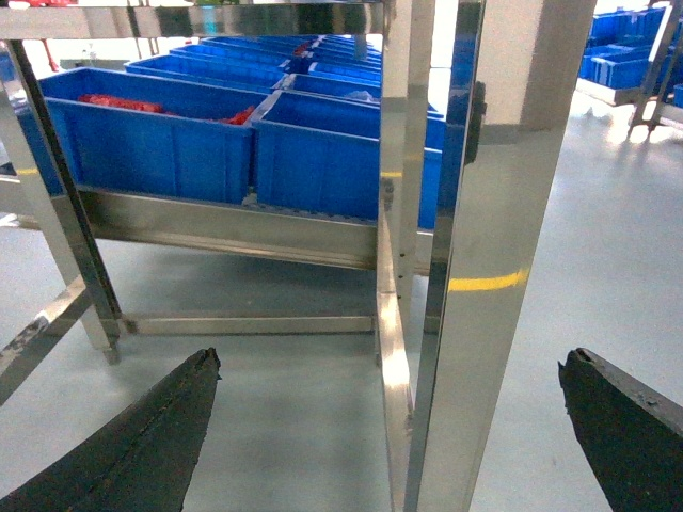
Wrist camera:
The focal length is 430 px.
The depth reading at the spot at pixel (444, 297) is 20.2 cm.
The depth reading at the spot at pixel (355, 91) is 145.7 cm.
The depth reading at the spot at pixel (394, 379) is 63.0 cm.
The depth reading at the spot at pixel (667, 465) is 7.1 cm.
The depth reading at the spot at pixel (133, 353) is 92.2 cm.
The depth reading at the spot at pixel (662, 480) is 7.2 cm.
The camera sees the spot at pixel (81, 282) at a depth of 78.8 cm.
